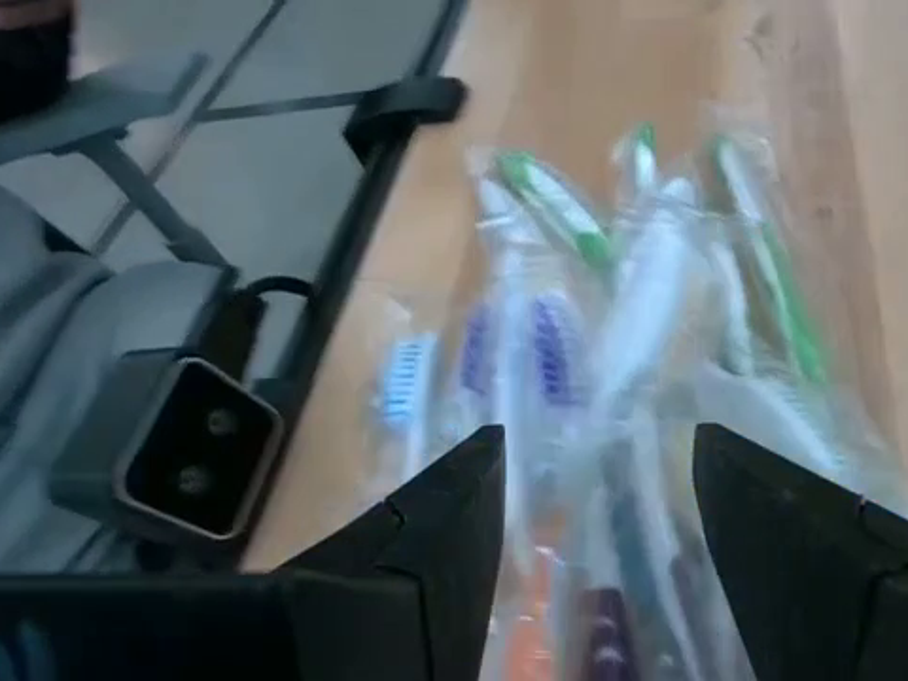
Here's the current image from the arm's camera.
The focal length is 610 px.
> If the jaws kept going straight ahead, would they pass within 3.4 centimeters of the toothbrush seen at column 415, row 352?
No.
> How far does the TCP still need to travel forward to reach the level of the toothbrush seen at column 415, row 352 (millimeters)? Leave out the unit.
74
